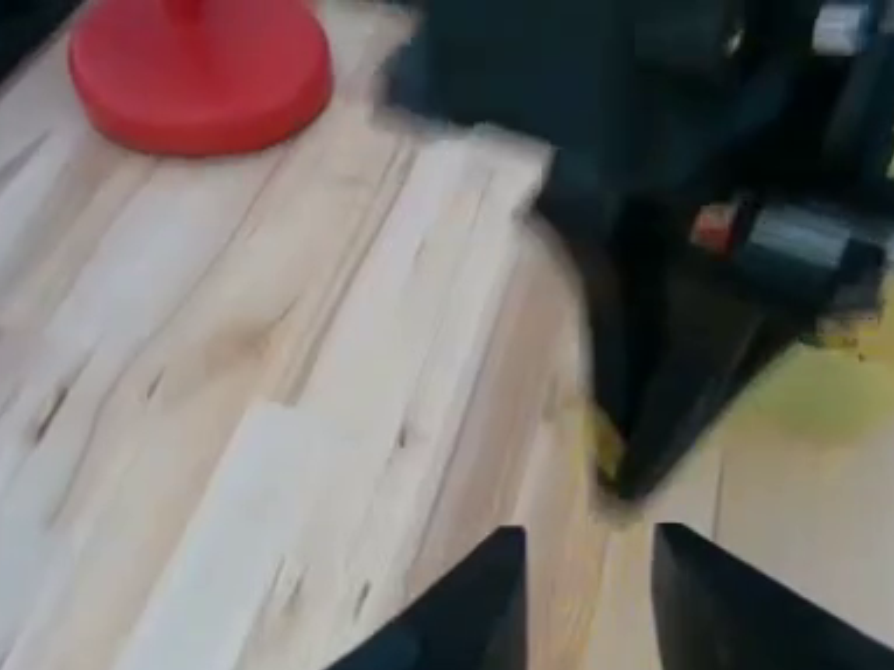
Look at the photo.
side offset the yellow translucent bin located at 832,393	right 12.8 cm
